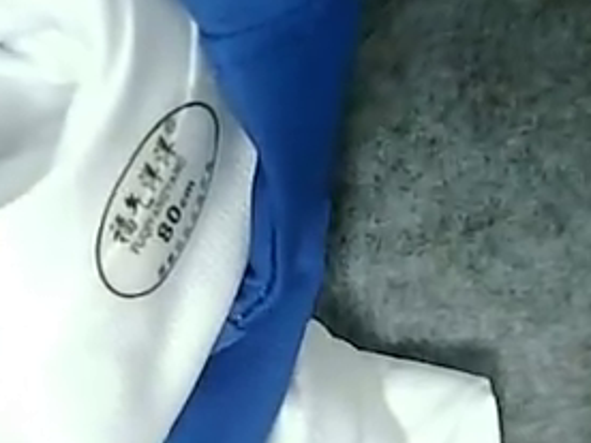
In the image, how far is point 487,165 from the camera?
217 millimetres

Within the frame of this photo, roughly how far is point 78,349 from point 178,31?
0.171 ft

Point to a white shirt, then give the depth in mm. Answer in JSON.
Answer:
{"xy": [39, 354], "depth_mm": 153}

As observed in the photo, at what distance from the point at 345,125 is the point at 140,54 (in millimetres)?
83

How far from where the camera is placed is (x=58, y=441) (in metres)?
0.159

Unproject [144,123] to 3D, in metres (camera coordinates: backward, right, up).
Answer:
(-0.146, -0.023, 0.015)

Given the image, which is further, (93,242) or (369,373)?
(369,373)

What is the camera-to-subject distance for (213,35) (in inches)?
5.94

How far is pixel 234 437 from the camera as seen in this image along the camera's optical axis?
0.182 meters

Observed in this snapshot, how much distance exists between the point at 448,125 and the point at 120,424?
0.331 feet

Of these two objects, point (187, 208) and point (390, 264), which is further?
point (390, 264)

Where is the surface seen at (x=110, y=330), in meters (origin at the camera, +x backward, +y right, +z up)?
(-0.154, -0.030, -0.018)

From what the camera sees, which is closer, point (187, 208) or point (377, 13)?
point (187, 208)

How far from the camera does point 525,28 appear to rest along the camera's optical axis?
0.213 meters

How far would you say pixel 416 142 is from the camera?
0.217 metres

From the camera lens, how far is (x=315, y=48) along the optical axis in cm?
15.8

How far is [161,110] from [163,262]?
2.5cm

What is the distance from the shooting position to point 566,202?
0.709 feet
